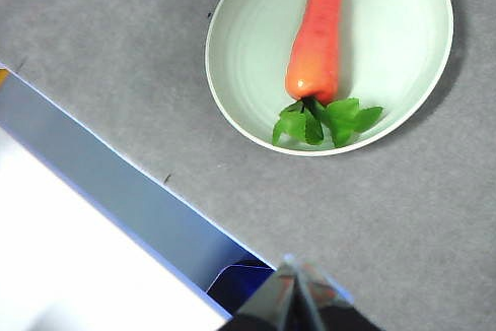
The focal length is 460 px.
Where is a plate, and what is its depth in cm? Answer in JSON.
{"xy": [396, 29], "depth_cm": 37.4}
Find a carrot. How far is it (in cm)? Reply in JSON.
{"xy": [312, 70], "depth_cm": 34.5}
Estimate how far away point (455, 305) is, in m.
0.315
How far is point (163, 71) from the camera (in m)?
0.426
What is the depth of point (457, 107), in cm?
34.8
